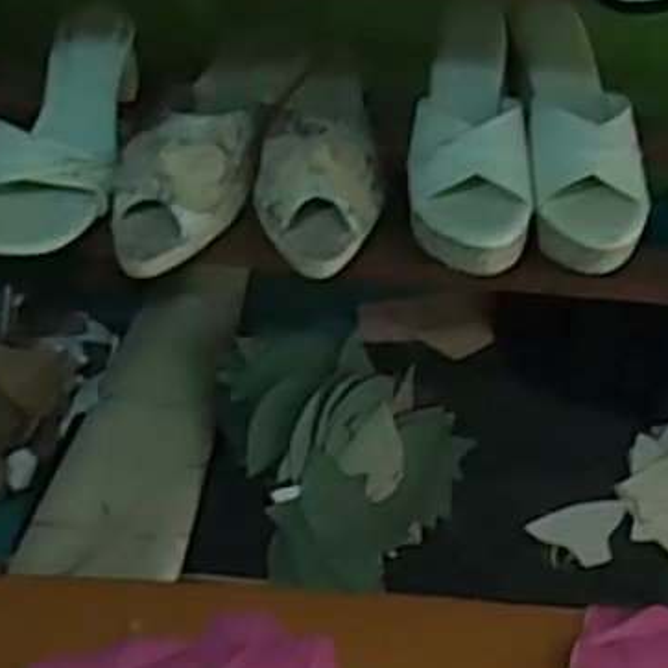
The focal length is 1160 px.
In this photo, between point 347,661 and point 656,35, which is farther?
point 656,35

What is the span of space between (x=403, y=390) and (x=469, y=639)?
10.85 inches

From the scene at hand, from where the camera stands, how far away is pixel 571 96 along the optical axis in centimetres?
85.0

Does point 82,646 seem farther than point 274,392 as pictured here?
No

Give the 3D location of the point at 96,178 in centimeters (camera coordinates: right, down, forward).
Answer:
(-16.3, -10.7, 82.0)

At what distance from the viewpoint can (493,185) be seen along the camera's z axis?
788 mm

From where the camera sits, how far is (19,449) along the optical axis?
0.975m

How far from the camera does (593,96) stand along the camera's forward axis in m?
0.847

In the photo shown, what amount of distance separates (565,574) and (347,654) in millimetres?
232

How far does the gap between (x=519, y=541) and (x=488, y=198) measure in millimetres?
305

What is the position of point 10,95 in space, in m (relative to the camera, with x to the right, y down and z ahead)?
(-0.254, -0.187, 0.944)

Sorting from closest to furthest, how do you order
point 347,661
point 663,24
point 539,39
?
point 347,661 < point 539,39 < point 663,24

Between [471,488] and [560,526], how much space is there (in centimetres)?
7.9

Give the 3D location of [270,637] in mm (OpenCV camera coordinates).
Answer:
(-43, 205, 782)

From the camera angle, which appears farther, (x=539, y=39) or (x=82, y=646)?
(x=539, y=39)

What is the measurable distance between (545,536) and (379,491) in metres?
0.141

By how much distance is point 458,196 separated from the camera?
784 millimetres

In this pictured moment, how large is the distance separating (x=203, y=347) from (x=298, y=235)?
0.209 meters

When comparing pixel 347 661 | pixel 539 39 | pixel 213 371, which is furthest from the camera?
pixel 213 371

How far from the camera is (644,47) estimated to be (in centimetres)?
115.9

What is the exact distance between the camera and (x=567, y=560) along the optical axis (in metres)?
0.927

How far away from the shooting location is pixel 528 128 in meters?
0.822

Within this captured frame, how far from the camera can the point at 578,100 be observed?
84.9 centimetres
